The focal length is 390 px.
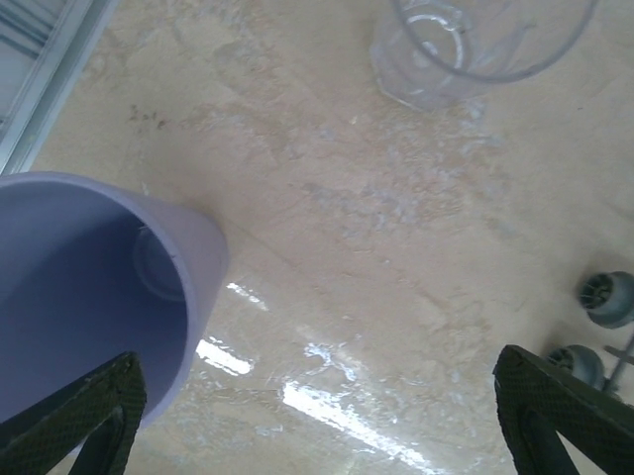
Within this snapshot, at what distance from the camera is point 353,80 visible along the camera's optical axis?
23.6 centimetres

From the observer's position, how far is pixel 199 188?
23.9 centimetres

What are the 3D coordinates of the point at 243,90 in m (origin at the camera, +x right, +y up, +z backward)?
(-0.043, 0.088, -0.235)

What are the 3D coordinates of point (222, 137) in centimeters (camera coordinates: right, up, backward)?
(-5.6, 6.0, -23.7)

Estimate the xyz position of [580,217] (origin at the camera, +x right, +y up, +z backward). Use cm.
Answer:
(17.3, 1.2, -24.8)

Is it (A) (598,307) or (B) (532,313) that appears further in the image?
(B) (532,313)

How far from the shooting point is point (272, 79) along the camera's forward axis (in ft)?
0.770

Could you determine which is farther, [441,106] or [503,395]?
[441,106]

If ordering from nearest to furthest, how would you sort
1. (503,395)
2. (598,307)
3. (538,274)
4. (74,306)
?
(503,395), (74,306), (598,307), (538,274)

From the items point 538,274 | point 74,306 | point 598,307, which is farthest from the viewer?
point 538,274

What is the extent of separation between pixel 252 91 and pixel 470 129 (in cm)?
13.7

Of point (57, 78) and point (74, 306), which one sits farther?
point (57, 78)

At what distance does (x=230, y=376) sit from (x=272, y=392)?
0.098ft

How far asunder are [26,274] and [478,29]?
0.894 ft

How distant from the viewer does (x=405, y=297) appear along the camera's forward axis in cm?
24.9

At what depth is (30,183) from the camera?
0.373ft

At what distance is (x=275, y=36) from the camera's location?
0.232m

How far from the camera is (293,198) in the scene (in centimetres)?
24.2

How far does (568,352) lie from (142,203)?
254 mm

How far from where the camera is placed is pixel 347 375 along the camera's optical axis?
0.253 meters

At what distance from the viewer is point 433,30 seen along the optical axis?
0.235 metres

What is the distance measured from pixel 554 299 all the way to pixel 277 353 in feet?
0.608

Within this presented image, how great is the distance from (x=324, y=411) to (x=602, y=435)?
0.702ft
